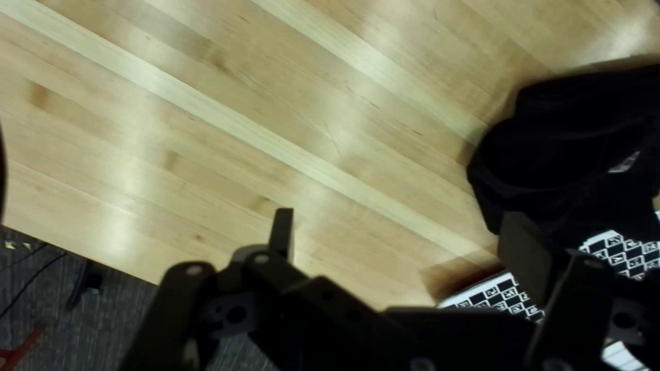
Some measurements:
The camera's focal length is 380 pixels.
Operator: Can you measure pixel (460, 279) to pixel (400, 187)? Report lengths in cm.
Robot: Approximately 18.3 cm.
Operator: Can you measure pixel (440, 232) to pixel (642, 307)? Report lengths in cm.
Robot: Approximately 38.8 cm.
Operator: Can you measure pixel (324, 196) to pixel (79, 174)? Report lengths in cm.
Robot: Approximately 28.3 cm.
